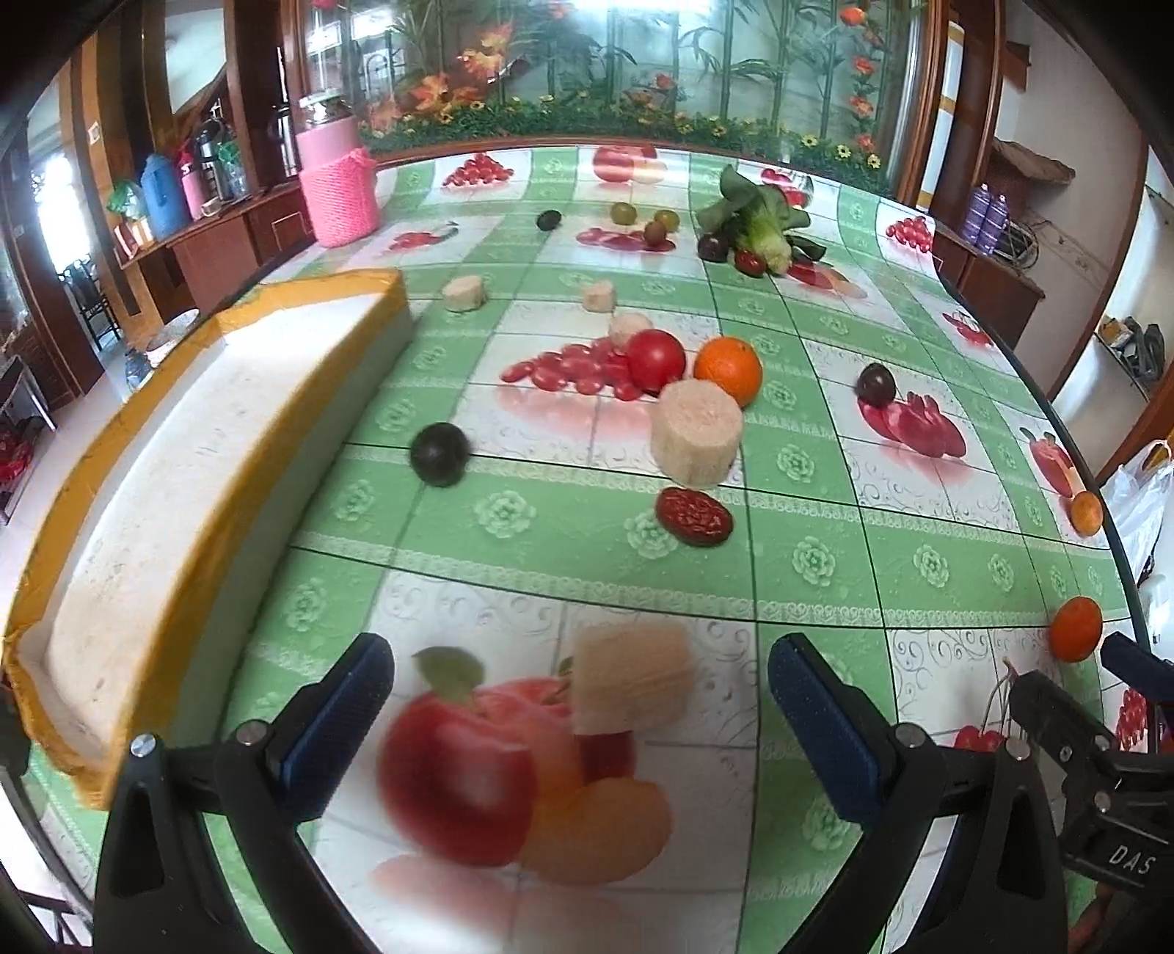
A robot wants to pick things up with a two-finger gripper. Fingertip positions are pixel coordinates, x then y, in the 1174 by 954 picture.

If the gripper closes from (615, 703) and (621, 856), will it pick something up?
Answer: No

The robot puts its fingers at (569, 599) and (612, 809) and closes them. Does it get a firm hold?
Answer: Yes

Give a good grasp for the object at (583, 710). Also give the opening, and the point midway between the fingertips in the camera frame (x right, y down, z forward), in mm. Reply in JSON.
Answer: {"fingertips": [[620, 622], [632, 771]], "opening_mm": 47, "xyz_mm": [14, 56, 124]}

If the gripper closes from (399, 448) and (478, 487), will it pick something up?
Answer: Yes

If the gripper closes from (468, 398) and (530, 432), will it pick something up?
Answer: No

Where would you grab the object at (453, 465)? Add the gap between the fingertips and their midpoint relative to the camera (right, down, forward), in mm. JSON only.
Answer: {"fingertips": [[388, 480], [494, 444]], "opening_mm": 47, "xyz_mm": [-58, -18, 181]}

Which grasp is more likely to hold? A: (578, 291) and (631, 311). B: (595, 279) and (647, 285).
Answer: A

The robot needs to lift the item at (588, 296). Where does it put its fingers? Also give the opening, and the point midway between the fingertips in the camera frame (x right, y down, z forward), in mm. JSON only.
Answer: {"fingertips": [[566, 302], [633, 305]], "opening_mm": 43, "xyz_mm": [12, -127, 263]}

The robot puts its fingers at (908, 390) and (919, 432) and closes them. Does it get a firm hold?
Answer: No

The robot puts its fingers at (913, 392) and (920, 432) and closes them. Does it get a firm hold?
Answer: No

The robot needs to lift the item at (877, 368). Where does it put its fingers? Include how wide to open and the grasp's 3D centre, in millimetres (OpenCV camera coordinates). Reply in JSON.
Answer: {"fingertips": [[822, 369], [922, 415]], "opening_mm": 72, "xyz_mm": [176, -68, 222]}

